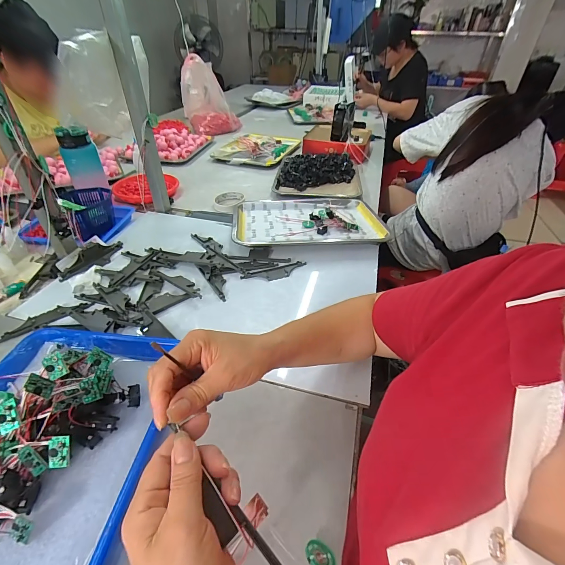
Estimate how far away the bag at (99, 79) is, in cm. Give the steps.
Edge pixels: (103, 29), (103, 134)
Actual size ≈ 20.6 cm
Apparent size = 134 − 29 = 105 px
Focal length ≈ 310 px
Distance from the camera = focal length × actual size ÷ apparent size = 310 × 20.6 ÷ 105 = 60.8 cm
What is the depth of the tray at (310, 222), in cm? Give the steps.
Edge pixels: (232, 229), (384, 224)
Actual size ≈ 36.6 cm
Apparent size = √((384 − 232)² + (229 − 224)²) = 152 px
Distance from the camera = focal length × actual size ÷ apparent size = 310 × 36.6 ÷ 152 = 74.6 cm
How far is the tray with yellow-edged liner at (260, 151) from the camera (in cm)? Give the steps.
Edge pixels: (210, 155), (300, 140)
Actual size ≈ 35.3 cm
Apparent size = √((300 − 210)² + (155 − 140)²) = 91 px
Distance from the camera = focal length × actual size ÷ apparent size = 310 × 35.3 ÷ 91 = 120.3 cm
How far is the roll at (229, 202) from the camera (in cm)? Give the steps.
Edge pixels: (214, 199), (244, 199)
Actual size ≈ 8.3 cm
Apparent size = 244 − 214 = 30 px
Distance from the camera = focal length × actual size ÷ apparent size = 310 × 8.3 ÷ 30 = 85.8 cm
